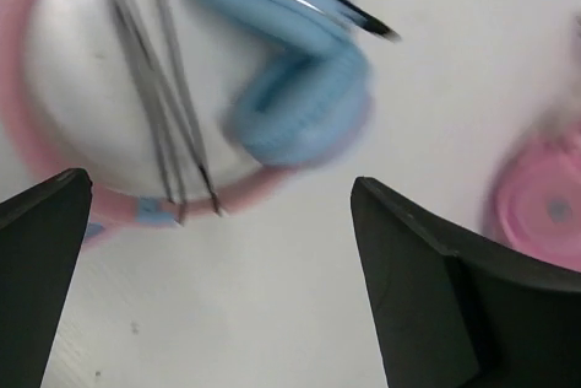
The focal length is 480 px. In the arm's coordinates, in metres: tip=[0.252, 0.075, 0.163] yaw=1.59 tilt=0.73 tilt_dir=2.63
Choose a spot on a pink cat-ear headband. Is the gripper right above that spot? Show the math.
Pink cat-ear headband: pixel (11, 64)
Going straight down, the gripper lands at: (120, 92)
Error right in the picture ≈ -0.057 m
Error up in the picture ≈ 0.020 m
Picture right, in the arm's axes = (cos(yaw), sin(yaw)) = (cos(1.59), sin(1.59)) = (-0.019, 1.000)
Picture up, in the arm's axes = (-sin(yaw), cos(yaw)) = (-1.000, -0.019)
Move = error right × picture right + error up × picture up = -0.057 × (-0.019, 1.000) + 0.020 × (-1.000, -0.019) = (-0.019, -0.057) m
Goal = tip + move = (0.252, 0.075) + (-0.019, -0.057) = (0.233, 0.018) m
Length of the move = √((-0.019)² + (-0.057)²) = 0.060 m
Lined up (within 0.02 m)? 0.060 ≥ 0.02, so no
